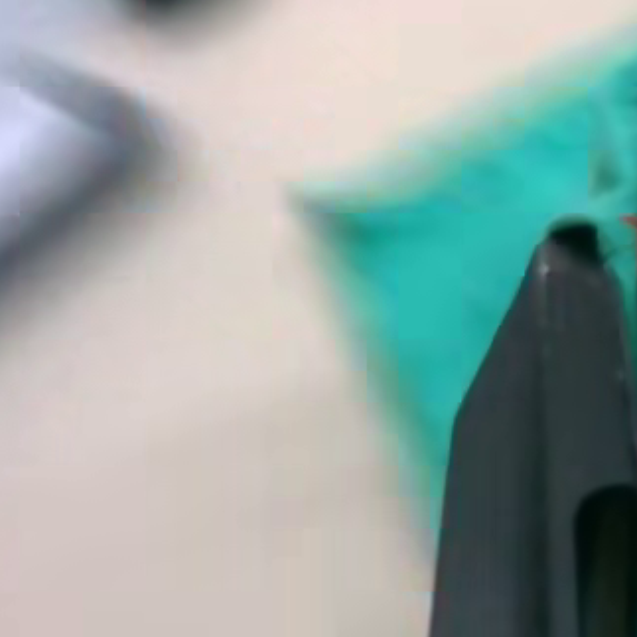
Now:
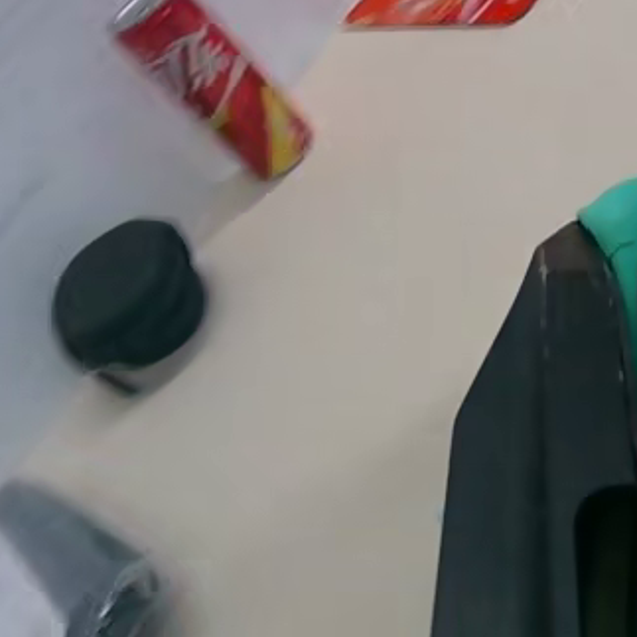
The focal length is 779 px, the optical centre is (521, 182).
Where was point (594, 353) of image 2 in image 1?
on the gripper
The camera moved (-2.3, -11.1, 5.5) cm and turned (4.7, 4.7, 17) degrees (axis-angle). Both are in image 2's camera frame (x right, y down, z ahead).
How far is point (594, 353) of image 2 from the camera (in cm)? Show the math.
Same point in image 1: it moves with the camera, so can't triangulate
Estimated depth ≈ 6.8 cm
